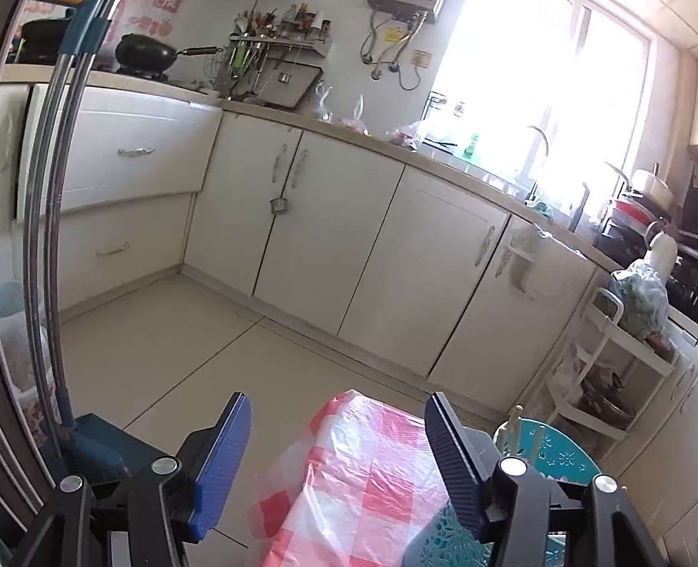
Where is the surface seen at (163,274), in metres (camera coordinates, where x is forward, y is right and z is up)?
(1.274, -0.770, 0.050)

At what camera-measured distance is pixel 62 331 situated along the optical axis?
0.79 m

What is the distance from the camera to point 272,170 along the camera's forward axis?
3.719ft

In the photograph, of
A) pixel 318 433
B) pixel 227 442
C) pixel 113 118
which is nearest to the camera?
pixel 227 442

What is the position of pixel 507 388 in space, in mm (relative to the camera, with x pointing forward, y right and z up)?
(1125, 591, -377)

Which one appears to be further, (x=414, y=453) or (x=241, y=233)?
(x=241, y=233)

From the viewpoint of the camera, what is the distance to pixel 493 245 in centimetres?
101.8

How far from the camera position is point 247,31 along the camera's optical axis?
4.428 ft

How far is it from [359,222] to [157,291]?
2.721 ft

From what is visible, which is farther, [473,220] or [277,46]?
[277,46]

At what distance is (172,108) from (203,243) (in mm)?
590

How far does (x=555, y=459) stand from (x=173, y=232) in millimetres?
1362

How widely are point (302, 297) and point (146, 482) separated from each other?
1.20 metres

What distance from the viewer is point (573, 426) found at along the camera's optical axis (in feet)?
3.02

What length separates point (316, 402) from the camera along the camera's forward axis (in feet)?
3.29

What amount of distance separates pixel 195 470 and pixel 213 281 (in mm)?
1377

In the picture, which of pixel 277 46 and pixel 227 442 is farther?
pixel 277 46

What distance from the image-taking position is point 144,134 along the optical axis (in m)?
0.80

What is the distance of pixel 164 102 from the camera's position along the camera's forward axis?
0.81 metres

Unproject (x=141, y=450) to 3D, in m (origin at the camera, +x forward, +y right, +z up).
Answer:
(0.599, -0.471, -0.372)

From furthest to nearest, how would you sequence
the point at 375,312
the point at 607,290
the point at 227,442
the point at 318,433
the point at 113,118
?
the point at 375,312
the point at 607,290
the point at 113,118
the point at 318,433
the point at 227,442

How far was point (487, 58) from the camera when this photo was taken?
131.9cm

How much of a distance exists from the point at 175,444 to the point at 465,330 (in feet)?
3.13
